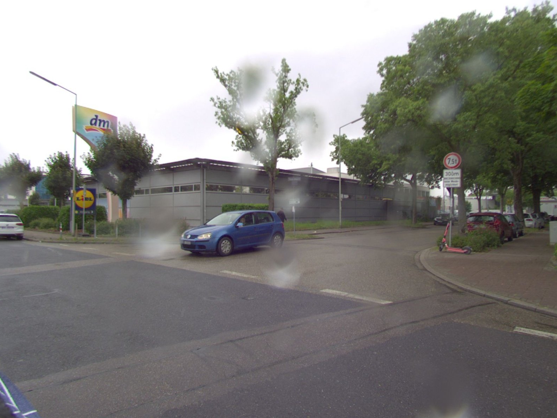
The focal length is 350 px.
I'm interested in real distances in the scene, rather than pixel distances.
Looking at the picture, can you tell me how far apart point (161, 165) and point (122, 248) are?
1398 cm

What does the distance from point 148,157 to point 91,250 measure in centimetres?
1088

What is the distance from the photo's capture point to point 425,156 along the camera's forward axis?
29859mm

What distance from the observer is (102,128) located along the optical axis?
24778 millimetres

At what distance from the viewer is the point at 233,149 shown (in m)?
21.1

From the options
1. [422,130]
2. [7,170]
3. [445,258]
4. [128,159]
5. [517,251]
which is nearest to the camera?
[445,258]

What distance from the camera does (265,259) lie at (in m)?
10.4

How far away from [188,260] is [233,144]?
1172 cm

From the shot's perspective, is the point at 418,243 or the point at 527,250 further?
the point at 418,243

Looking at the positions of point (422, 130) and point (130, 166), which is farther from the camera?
point (130, 166)

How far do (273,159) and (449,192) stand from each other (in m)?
36.1

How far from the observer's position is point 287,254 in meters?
11.5

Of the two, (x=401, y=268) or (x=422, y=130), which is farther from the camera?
(x=422, y=130)

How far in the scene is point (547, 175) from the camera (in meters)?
36.2

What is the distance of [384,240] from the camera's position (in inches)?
690

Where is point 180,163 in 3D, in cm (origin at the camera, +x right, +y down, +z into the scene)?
(-723, -328, 2583)

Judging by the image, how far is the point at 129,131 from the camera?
22.4 m

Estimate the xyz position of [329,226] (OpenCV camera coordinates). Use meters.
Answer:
(4.20, 1.38, 28.89)

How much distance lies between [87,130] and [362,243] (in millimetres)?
20005

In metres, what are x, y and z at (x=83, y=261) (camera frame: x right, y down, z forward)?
(-5.58, 1.45, 10.05)

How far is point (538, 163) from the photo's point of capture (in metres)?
32.2

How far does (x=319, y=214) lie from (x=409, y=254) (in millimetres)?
25287

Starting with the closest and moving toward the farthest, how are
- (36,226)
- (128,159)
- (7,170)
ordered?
(128,159) → (36,226) → (7,170)
